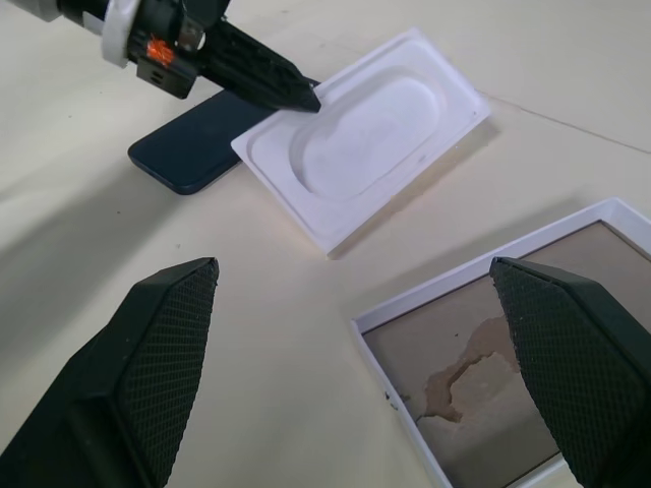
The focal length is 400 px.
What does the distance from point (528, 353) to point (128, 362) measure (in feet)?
0.257

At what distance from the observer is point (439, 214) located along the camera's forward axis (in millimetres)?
235

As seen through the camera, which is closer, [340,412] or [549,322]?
[549,322]

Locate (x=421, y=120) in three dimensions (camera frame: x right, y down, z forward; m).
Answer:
(0.067, -0.082, 0.266)

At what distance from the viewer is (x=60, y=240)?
265mm

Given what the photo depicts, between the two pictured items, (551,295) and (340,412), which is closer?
(551,295)

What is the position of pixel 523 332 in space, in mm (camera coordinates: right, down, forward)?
(45, 20, 88)

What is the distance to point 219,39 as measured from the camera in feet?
0.710

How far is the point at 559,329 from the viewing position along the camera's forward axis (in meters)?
0.075

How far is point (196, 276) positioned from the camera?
88 mm

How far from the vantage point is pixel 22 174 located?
1.029ft

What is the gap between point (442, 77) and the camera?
273 millimetres

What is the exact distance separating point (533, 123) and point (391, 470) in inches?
9.47

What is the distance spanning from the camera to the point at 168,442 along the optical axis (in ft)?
0.229

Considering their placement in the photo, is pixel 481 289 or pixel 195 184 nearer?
pixel 481 289

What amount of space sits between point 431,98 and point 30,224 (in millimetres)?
292

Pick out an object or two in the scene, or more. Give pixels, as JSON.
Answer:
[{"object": "slim dark navy-blue glossy phone", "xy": [193, 142]}]

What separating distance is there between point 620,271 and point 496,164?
0.094 meters
